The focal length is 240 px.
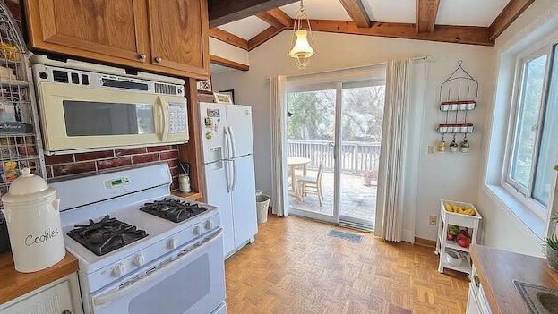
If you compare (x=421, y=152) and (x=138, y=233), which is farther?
(x=421, y=152)

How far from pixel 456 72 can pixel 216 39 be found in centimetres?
273

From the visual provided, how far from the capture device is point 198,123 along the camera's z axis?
2.10 m

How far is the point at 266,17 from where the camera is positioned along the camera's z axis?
279 centimetres

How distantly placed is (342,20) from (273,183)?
7.61 ft

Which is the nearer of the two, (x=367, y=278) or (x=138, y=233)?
(x=138, y=233)

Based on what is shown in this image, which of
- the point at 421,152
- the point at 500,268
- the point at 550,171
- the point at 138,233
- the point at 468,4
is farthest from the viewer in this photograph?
the point at 421,152

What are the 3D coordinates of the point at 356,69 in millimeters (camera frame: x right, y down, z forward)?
(918, -1049, 2870)

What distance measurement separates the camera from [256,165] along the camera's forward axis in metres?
3.88

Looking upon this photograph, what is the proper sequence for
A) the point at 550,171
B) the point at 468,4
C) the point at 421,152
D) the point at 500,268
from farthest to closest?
the point at 421,152
the point at 468,4
the point at 550,171
the point at 500,268

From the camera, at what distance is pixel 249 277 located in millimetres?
2283

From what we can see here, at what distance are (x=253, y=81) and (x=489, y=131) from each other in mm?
2863

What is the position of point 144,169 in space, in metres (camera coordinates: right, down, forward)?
(-0.96, 0.09, 1.70)

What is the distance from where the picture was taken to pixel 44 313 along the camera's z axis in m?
0.96

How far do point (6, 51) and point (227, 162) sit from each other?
5.35ft

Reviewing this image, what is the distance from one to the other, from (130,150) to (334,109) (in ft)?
7.85

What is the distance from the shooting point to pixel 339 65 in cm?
298

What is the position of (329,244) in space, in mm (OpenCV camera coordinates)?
(592, 1037, 2844)

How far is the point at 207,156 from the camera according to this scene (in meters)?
2.26

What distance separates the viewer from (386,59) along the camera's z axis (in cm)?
269

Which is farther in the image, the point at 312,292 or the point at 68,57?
the point at 312,292

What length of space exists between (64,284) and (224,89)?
11.2ft

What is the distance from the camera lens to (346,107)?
123 inches
